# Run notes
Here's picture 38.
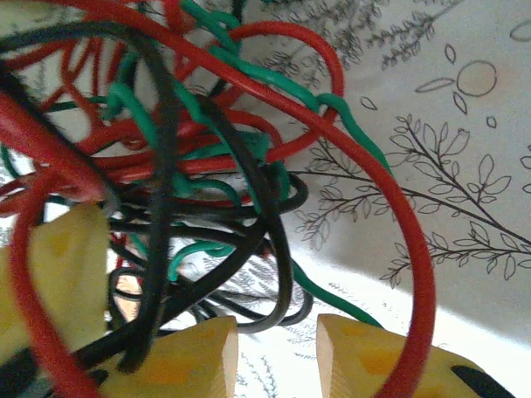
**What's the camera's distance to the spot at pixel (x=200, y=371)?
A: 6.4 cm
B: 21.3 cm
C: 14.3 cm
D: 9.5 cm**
A: 6.4 cm

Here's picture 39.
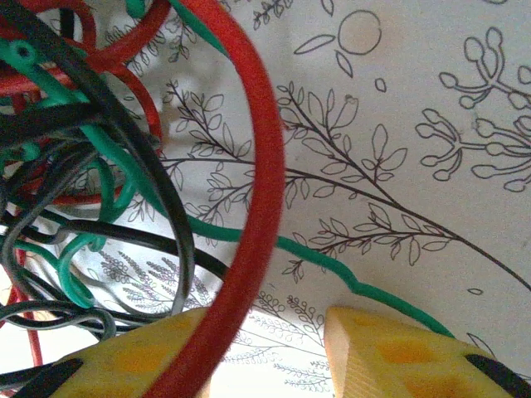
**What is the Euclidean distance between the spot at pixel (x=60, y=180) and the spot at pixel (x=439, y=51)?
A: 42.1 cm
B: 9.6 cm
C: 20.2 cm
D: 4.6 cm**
B: 9.6 cm

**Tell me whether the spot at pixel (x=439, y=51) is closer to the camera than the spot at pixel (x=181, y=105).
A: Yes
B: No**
A: Yes

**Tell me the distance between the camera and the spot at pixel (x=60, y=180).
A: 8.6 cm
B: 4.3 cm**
A: 8.6 cm

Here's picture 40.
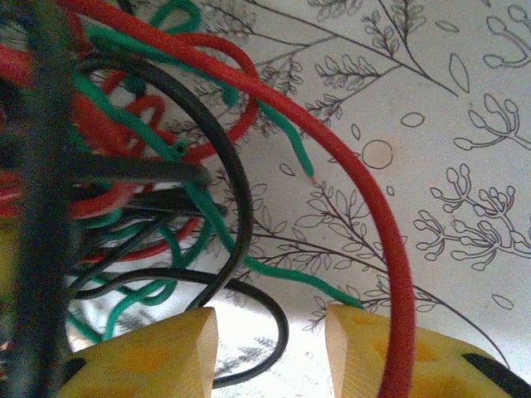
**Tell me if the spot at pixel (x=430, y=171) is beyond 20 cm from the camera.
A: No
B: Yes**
A: No

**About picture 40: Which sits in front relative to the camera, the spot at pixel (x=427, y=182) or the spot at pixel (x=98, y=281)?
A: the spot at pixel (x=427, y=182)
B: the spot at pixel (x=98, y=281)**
A: the spot at pixel (x=427, y=182)

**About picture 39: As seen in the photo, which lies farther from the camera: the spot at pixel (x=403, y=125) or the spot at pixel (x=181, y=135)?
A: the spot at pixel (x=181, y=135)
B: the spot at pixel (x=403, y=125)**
A: the spot at pixel (x=181, y=135)

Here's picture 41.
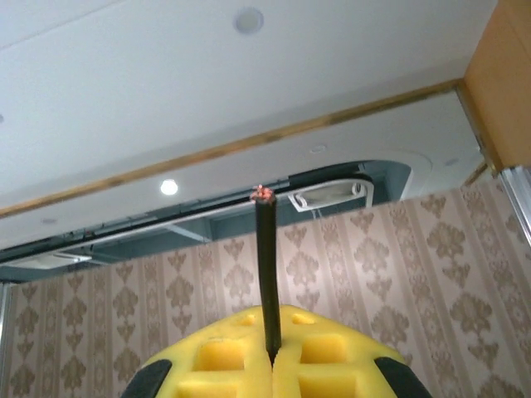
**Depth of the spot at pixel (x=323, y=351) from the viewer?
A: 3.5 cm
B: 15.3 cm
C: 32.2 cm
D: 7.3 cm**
D: 7.3 cm

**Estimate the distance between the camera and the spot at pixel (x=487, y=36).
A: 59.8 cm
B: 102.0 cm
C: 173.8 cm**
C: 173.8 cm

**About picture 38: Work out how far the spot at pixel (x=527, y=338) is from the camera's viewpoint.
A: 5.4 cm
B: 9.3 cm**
B: 9.3 cm

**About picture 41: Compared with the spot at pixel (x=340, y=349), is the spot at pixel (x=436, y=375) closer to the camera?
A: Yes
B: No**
B: No

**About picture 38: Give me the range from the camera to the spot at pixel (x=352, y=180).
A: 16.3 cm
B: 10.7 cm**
B: 10.7 cm

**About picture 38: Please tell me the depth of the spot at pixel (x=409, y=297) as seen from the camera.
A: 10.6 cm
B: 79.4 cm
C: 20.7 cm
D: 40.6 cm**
A: 10.6 cm

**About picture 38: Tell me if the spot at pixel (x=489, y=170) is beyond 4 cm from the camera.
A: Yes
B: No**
A: Yes

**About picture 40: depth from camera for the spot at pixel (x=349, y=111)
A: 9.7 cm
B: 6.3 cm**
A: 9.7 cm

